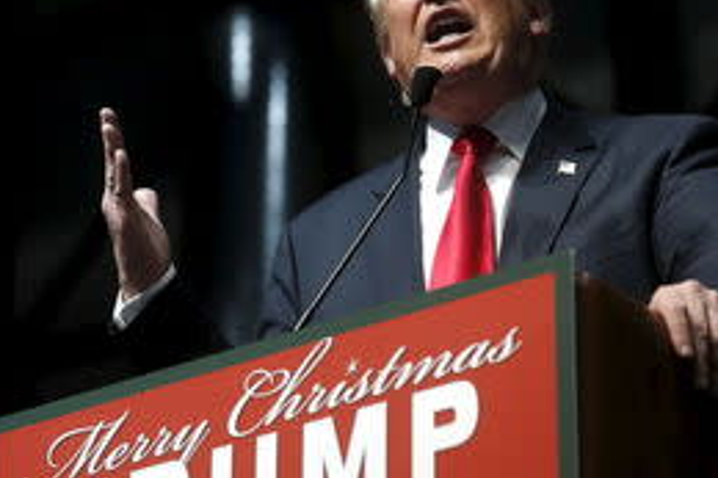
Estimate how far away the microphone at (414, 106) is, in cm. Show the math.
Opposite edges: (429, 66), (304, 327)
Physical size across the view ≈ 27.1 cm
Size in the image = √((429 − 304)² + (327 − 66)²) = 289 px
Focal length ≈ 4680 px
Depth = focal length × physical size / size in the image = 4680 × 27.1 / 289 = 438.9 cm
